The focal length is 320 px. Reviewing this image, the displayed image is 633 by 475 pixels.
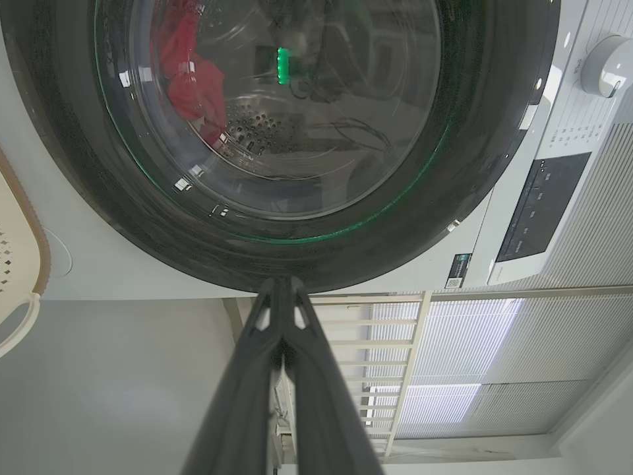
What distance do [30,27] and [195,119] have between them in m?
0.171

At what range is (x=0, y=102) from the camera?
0.341m

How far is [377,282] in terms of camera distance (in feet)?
1.484

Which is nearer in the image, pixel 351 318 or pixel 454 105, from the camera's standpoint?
pixel 454 105

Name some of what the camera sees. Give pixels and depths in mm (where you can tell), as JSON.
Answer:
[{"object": "door", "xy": [68, 165]}, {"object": "white knob", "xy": [612, 63], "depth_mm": 314}, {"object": "white rack", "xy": [397, 344], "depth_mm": 1772}]

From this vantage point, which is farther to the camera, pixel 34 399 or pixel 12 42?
pixel 34 399

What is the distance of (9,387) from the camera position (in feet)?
1.516

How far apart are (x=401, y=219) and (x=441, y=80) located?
0.504 feet

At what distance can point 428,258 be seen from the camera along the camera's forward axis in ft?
1.429

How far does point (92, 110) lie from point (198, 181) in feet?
0.444

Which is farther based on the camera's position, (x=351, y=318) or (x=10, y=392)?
(x=351, y=318)

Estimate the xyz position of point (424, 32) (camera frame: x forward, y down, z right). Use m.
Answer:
(0.335, -0.205, 0.108)

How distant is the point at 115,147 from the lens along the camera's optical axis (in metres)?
0.339

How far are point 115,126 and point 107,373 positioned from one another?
668 mm

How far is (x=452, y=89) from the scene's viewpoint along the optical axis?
337mm

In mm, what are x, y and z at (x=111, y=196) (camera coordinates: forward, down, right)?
(352, -47, -235)

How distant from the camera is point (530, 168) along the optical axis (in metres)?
0.375

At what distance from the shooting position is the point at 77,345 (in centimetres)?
62.7
